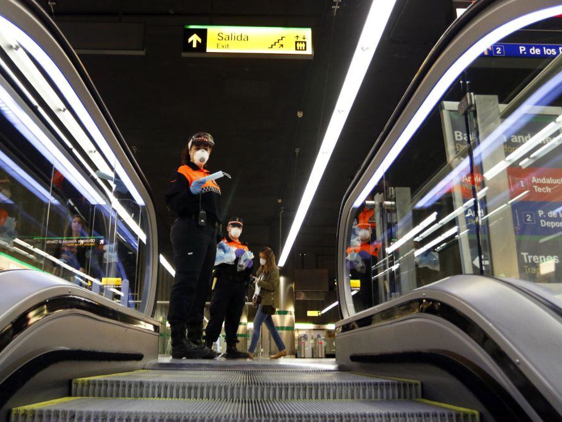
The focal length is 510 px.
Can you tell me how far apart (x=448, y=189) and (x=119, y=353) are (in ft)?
7.84

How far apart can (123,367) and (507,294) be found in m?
2.41

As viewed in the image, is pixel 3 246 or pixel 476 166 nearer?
pixel 476 166

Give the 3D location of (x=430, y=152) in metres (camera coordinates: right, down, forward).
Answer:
(1.12, -0.44, 3.88)

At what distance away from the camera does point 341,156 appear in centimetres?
1340

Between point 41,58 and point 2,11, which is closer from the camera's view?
point 2,11

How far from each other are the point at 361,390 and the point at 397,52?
296 inches

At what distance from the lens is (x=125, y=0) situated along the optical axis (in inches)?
300

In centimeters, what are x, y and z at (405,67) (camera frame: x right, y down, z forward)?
(226, -261, 937)

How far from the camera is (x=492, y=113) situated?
9.97 ft

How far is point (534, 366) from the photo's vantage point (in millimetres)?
1440

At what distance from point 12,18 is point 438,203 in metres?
2.95

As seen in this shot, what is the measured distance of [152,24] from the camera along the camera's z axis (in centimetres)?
806

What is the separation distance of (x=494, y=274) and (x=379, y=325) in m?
0.80

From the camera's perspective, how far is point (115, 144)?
12.4 feet

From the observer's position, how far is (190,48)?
19.1ft

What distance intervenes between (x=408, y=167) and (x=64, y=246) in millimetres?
2745

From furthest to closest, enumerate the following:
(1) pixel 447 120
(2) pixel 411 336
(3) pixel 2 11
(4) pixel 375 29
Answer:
(4) pixel 375 29, (1) pixel 447 120, (2) pixel 411 336, (3) pixel 2 11

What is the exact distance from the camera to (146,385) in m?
2.38

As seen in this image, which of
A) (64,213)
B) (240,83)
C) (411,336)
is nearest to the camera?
(411,336)

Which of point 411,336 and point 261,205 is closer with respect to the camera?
point 411,336

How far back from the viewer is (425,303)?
225cm

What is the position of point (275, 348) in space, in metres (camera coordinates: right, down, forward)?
(-0.20, 4.87, 17.94)
